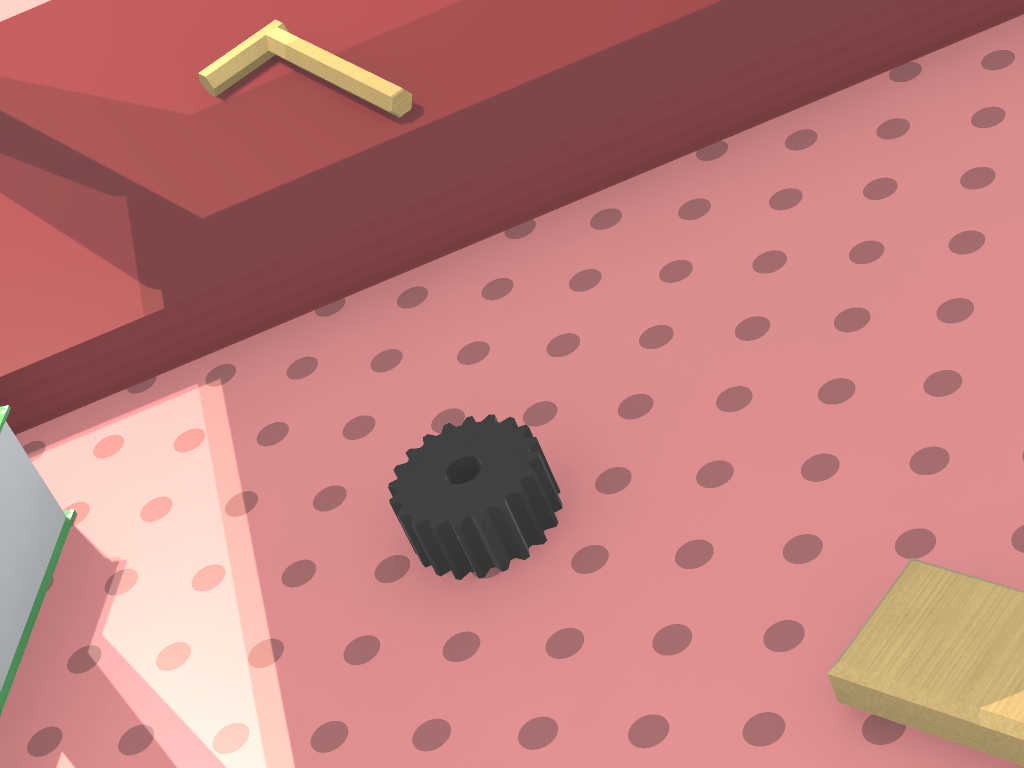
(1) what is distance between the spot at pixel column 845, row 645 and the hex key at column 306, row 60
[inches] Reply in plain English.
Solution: Close to 10.1 inches.
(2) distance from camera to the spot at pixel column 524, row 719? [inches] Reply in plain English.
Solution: The camera is 17.8 inches from the spot at pixel column 524, row 719.
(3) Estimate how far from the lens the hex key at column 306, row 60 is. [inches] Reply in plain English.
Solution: The hex key at column 306, row 60 sits about 24.6 inches away.
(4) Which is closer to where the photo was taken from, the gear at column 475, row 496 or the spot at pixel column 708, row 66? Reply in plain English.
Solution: The gear at column 475, row 496 is in front.
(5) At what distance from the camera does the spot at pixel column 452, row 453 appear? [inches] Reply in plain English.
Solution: Approximately 19.5 inches.
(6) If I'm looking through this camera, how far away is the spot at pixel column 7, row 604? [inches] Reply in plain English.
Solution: The spot at pixel column 7, row 604 sits about 20.4 inches away.
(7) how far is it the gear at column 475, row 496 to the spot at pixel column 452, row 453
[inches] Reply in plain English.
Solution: Just about 0.6 inches.
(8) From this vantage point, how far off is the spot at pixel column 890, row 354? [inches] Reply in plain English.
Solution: Around 19.5 inches.
